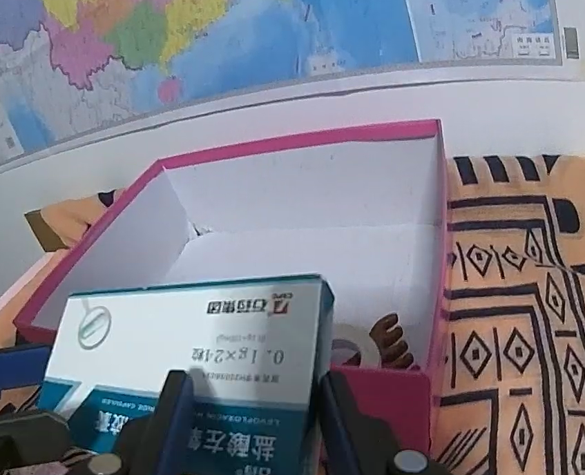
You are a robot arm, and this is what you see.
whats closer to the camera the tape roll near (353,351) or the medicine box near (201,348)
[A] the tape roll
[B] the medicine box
B
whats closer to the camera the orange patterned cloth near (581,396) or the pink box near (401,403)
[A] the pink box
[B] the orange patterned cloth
A
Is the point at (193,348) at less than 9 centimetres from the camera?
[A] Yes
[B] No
B
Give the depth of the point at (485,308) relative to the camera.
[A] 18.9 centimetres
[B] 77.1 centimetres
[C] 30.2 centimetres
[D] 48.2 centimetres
C
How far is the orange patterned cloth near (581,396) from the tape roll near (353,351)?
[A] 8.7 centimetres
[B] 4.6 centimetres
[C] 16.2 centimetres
C
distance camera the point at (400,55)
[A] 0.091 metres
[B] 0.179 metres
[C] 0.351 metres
C
